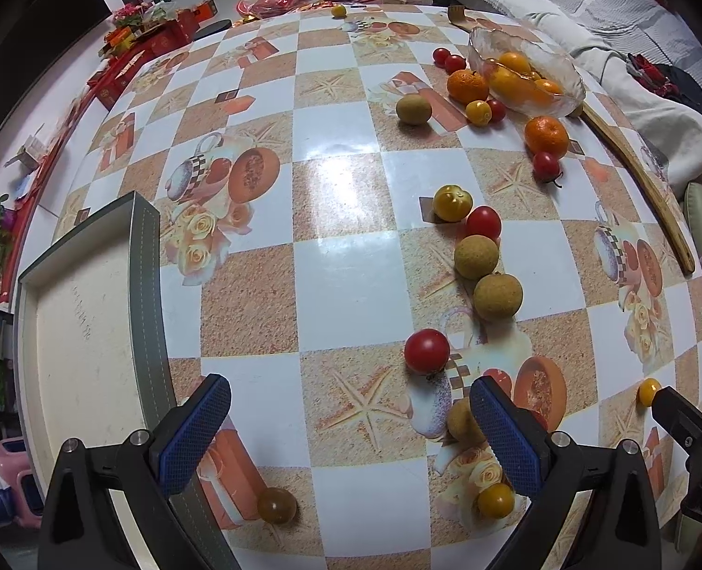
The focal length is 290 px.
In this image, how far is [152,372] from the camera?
134 millimetres

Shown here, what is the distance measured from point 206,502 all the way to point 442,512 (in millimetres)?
145

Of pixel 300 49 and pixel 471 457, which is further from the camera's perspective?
pixel 300 49

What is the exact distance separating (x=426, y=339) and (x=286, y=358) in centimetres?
7.7

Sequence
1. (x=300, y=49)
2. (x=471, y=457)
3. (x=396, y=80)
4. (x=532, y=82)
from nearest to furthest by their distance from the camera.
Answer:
(x=471, y=457) → (x=532, y=82) → (x=396, y=80) → (x=300, y=49)

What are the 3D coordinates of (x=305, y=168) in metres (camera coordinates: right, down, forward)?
(-0.032, -0.083, 0.191)

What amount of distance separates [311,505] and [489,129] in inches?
11.77

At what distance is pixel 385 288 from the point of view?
0.531 feet

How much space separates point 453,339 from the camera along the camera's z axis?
0.151 m

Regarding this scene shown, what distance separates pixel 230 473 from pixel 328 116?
26.8 cm

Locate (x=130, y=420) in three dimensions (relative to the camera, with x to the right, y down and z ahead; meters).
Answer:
(-0.154, 0.093, 0.140)

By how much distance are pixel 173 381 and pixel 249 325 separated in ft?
0.221

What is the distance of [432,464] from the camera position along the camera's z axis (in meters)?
0.131

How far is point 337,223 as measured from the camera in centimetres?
17.6

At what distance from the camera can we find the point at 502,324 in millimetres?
151

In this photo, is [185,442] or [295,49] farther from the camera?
[295,49]

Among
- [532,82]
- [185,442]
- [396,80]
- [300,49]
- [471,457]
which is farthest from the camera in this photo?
[300,49]

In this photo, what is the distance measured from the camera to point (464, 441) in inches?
4.78

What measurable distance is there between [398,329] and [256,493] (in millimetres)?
131

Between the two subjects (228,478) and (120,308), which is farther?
(120,308)

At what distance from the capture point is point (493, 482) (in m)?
0.123

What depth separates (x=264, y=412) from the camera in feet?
0.477

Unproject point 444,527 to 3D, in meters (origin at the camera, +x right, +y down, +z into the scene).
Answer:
(0.055, 0.141, 0.117)
